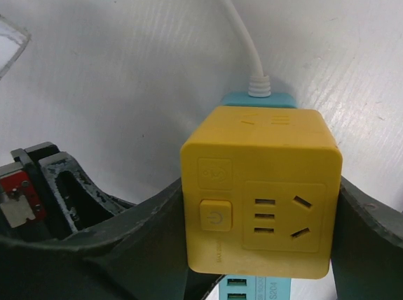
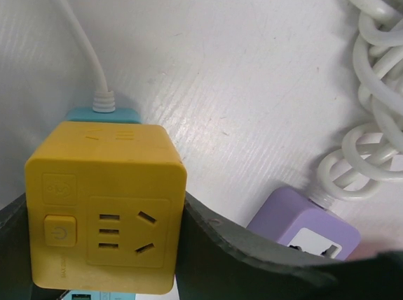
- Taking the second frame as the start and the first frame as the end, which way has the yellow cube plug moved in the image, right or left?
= right
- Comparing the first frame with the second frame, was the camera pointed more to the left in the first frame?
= yes
